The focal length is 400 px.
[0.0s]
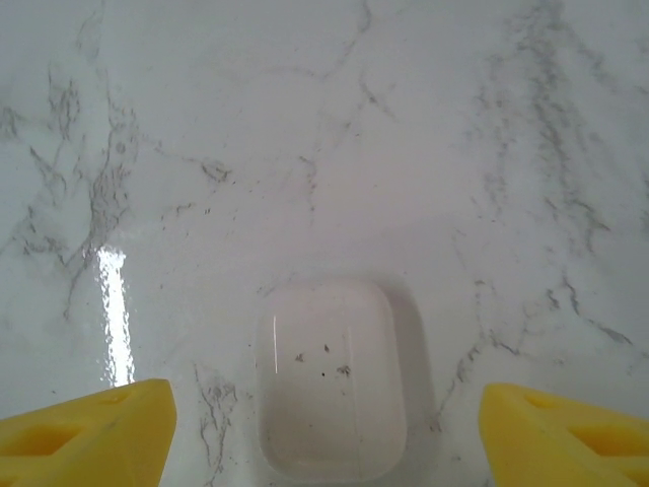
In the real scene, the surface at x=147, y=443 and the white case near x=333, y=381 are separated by 6.6 cm, point to point.
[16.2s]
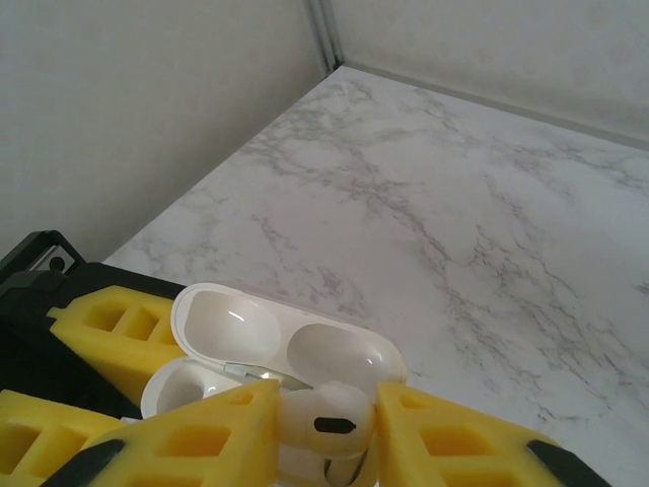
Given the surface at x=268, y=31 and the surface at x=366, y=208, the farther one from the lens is the surface at x=268, y=31.
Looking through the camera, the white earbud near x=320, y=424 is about 8.3 cm away.
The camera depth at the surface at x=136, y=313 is 11.6 cm.
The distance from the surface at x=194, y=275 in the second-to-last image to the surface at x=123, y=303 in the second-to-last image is 2.8 cm.
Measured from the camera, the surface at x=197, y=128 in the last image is 66.0 cm away.
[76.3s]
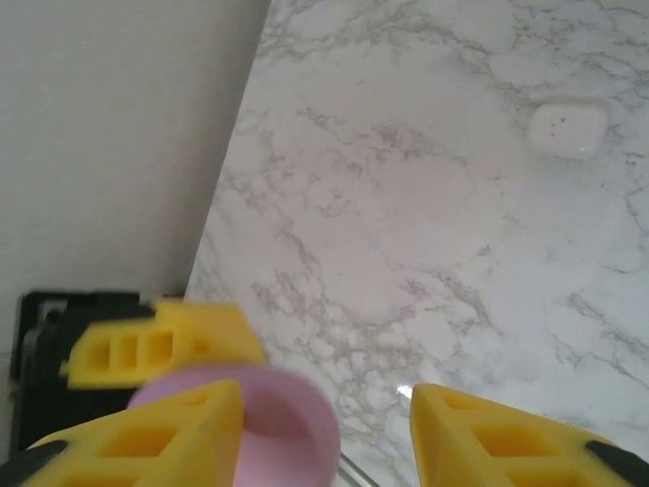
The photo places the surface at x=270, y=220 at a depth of 58.5 cm.
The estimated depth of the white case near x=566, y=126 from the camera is 33.1 cm.
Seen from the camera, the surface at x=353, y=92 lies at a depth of 51.2 cm.
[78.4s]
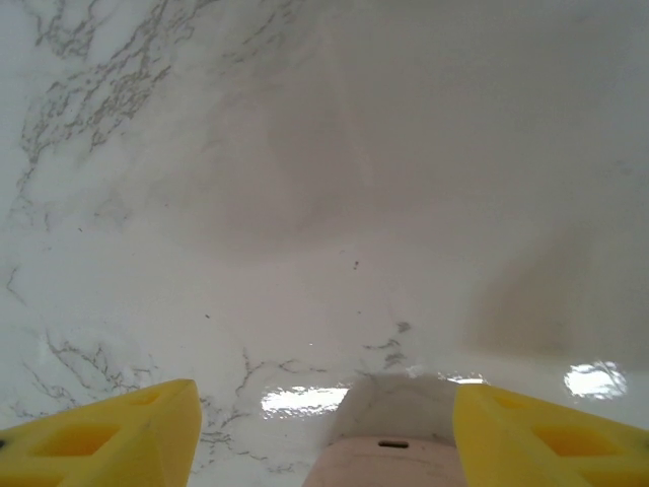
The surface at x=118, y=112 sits 11.7 cm from the camera.
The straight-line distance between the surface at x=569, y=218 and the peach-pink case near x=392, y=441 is 7.8 cm.
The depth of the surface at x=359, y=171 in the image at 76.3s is 49.2 cm.
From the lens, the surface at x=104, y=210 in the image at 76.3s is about 62.2 cm away.
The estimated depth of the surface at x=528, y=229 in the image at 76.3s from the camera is 36.1 cm.
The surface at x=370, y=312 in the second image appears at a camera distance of 41.9 cm.
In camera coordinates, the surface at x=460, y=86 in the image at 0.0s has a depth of 16.4 cm.
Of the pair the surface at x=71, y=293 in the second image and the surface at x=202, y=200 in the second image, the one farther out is the surface at x=202, y=200 in the second image.
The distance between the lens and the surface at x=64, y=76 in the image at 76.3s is 53.1 cm.
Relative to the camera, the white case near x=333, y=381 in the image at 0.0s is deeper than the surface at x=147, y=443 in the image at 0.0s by 5.3 cm.
